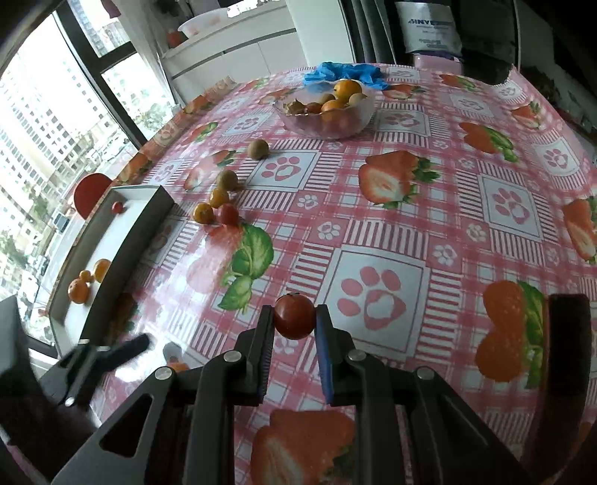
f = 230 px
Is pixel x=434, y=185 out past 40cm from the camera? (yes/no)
no
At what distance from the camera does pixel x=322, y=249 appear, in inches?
7.1in
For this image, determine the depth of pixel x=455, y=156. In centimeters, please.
18.7cm
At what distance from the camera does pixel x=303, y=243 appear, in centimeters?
18.8cm
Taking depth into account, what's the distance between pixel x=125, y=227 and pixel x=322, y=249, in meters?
0.322m
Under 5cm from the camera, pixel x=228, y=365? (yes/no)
no
